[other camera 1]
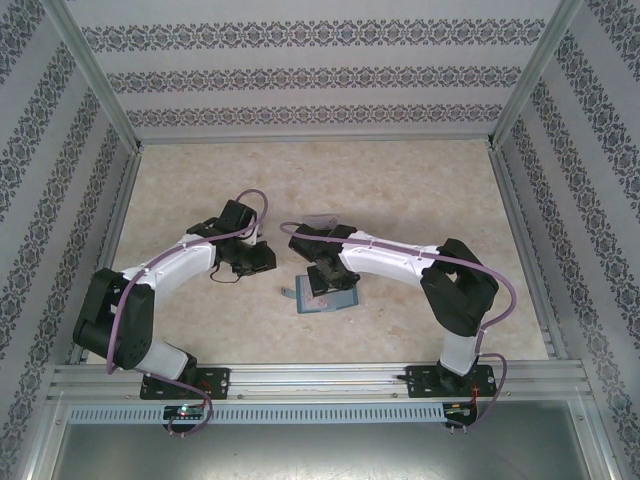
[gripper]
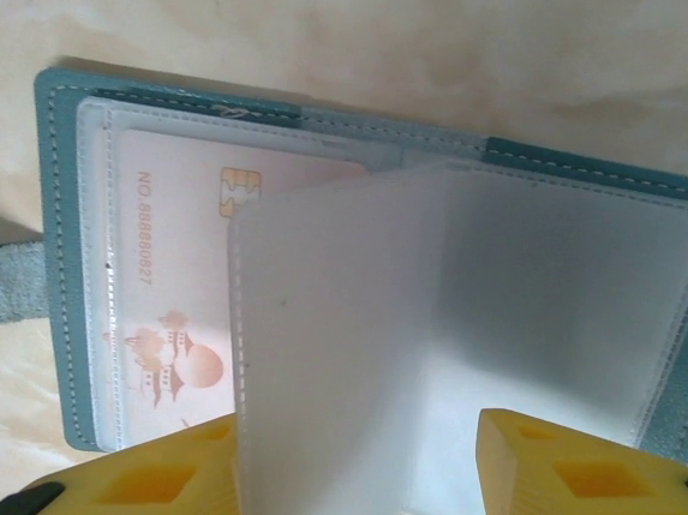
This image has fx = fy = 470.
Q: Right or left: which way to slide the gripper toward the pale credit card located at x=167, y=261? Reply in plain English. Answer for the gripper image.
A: The answer is left.
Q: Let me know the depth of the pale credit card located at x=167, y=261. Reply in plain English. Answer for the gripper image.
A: 0.11 m or so.
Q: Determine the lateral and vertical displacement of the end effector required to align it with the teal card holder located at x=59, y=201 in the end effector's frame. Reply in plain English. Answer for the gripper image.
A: Translate 0.07 m to the left and 0.04 m up.
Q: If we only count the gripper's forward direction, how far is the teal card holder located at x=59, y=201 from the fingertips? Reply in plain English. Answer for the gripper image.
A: 0.04 m ahead.
